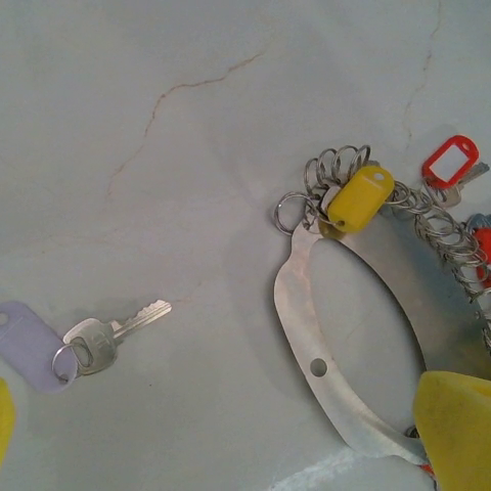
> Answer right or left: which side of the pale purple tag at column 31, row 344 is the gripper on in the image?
right
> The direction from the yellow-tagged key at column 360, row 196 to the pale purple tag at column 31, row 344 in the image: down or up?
down
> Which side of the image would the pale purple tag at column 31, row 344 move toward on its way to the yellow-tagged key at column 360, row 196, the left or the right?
right
